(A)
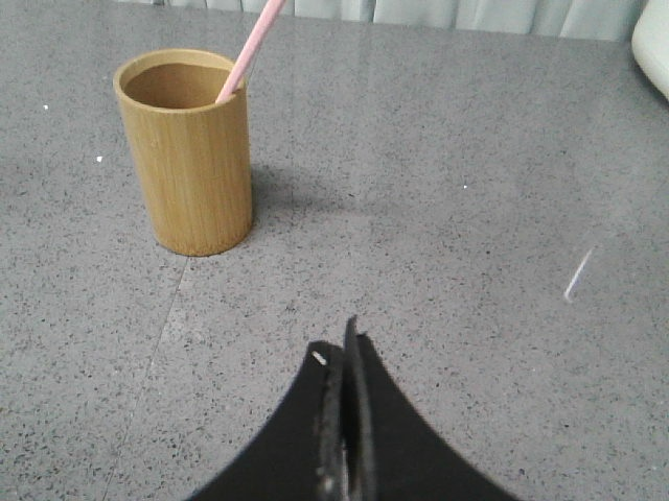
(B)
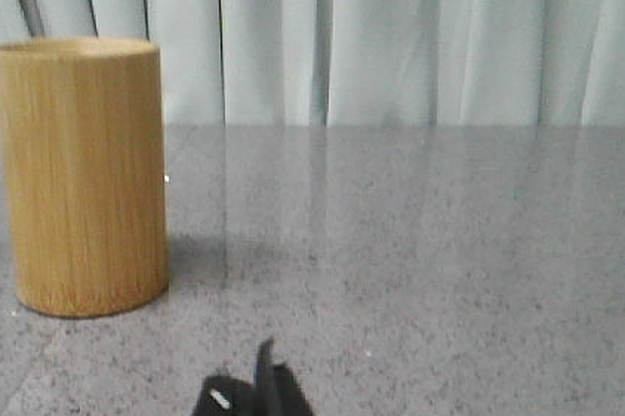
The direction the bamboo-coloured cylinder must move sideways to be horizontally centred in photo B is right.
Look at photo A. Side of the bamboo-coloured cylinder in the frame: left.
